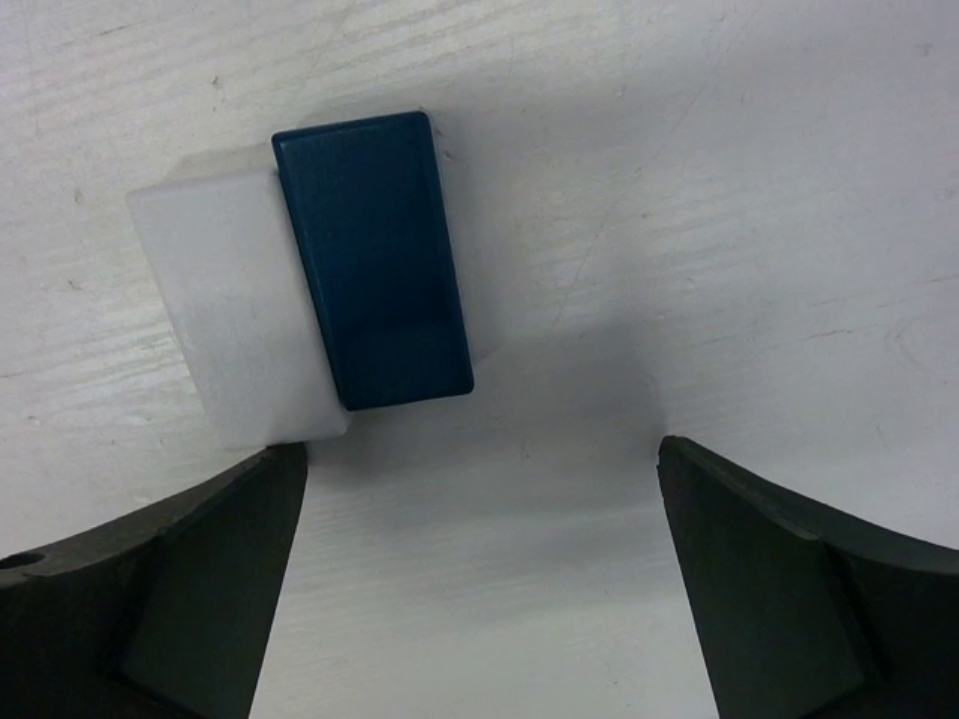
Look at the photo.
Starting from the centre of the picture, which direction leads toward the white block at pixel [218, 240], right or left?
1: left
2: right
1: left
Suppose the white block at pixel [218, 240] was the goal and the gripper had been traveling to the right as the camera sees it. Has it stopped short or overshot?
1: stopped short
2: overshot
2: overshot
